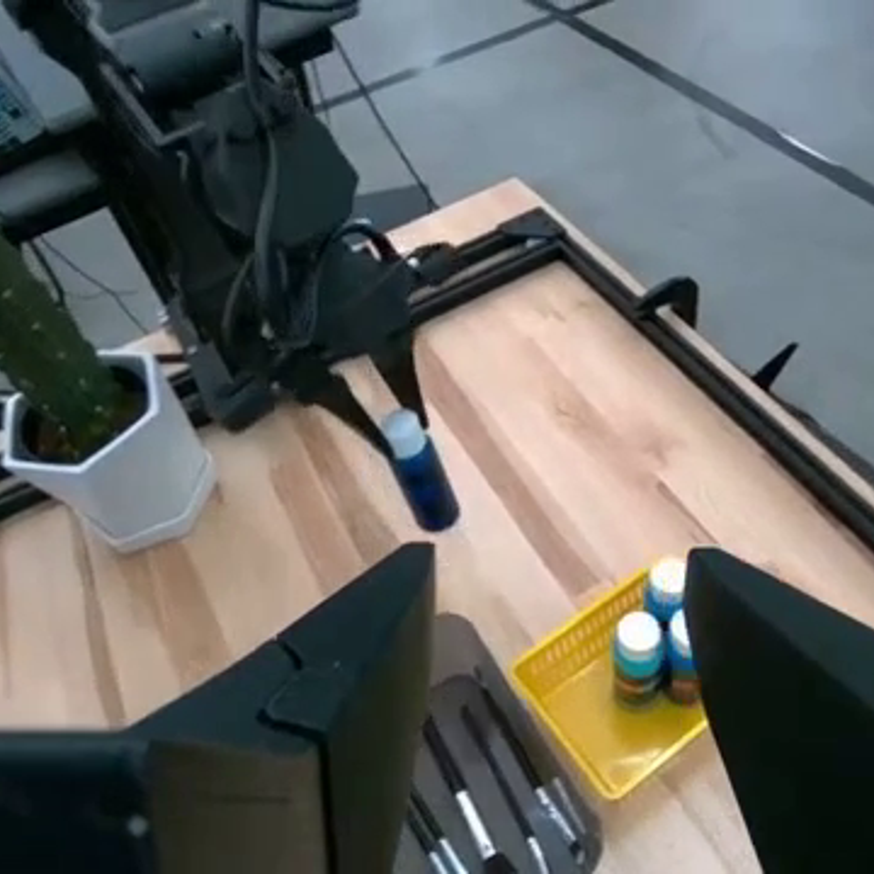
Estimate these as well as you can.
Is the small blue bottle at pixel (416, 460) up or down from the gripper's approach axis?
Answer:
down
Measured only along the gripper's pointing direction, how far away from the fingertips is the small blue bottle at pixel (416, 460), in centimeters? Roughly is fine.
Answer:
about 39cm
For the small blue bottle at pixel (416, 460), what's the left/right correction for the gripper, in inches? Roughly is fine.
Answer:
left 2in
